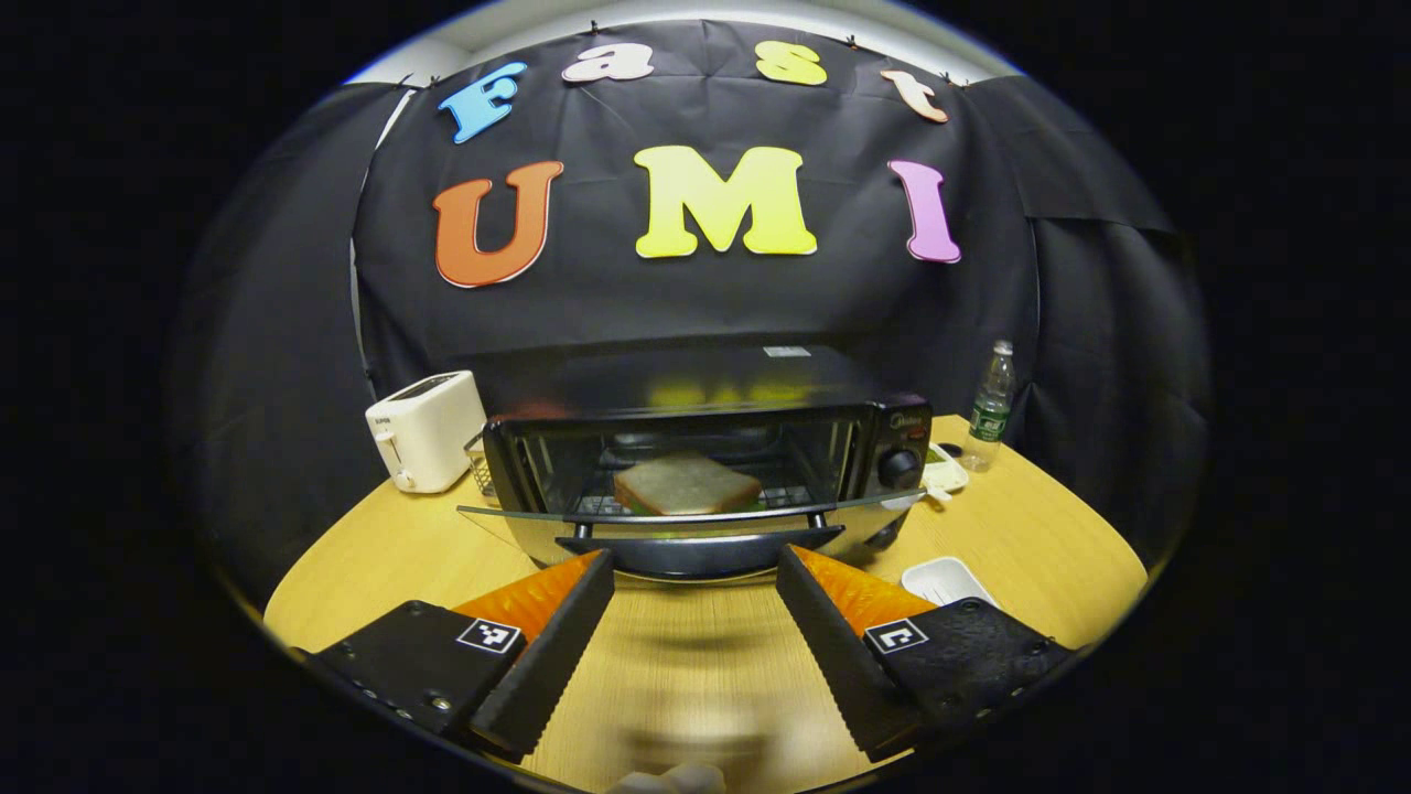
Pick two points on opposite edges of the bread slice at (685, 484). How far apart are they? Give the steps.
True span ≈ 13.3 cm
Edges: (614, 487), (758, 481)
Span in pixels = sqrt((758 - 614)^2 + (487 - 481)^2) = 144 px
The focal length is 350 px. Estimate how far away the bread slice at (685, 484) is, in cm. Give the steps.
Depth = focal length * true span / span in pixels = 350 * 13.3 / 144 = 32.3 cm
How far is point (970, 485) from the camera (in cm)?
36.6
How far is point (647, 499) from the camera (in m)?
0.288
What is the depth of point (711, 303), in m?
0.566
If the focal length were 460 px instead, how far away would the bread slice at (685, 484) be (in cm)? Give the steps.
Depth = focal length * true span / span in pixels = 460 * 13.3 / 144 = 42.5 cm
